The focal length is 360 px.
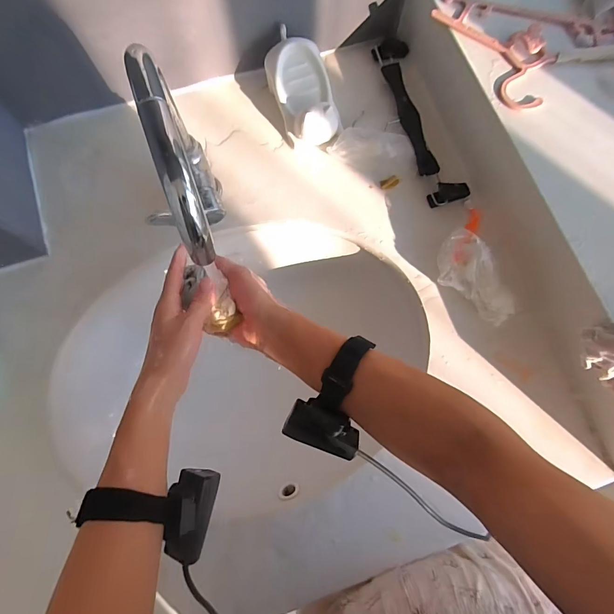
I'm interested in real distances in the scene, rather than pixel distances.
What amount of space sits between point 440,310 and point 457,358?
0.210 ft

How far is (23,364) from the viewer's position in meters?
0.441

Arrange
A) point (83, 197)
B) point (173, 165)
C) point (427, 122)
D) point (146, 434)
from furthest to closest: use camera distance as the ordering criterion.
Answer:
point (427, 122), point (83, 197), point (146, 434), point (173, 165)

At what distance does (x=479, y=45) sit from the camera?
0.468 meters

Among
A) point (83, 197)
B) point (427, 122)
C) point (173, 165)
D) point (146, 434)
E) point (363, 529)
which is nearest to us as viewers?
point (173, 165)

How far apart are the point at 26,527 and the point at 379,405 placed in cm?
43.9

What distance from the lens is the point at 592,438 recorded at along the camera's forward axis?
0.448 meters

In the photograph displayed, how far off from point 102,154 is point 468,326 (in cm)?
55.4

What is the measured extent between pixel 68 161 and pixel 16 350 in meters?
0.268

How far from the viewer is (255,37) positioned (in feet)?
1.718

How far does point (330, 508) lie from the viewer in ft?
1.399

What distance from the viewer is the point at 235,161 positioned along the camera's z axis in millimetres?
530

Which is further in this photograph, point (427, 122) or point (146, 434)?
point (427, 122)

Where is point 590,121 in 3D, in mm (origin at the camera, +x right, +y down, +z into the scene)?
(342, -223, 437)

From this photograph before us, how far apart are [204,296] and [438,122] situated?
0.453m

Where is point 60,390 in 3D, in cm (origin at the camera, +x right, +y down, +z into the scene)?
(-31.3, 10.6, 46.0)

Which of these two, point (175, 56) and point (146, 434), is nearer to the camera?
point (146, 434)

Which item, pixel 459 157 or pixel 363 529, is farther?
pixel 459 157

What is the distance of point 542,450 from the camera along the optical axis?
1.441 feet

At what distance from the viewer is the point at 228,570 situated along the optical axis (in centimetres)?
40.1

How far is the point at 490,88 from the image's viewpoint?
1.472 ft

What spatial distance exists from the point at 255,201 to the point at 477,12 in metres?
0.387

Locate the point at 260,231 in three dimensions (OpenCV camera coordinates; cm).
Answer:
(-6.9, -11.1, 53.3)
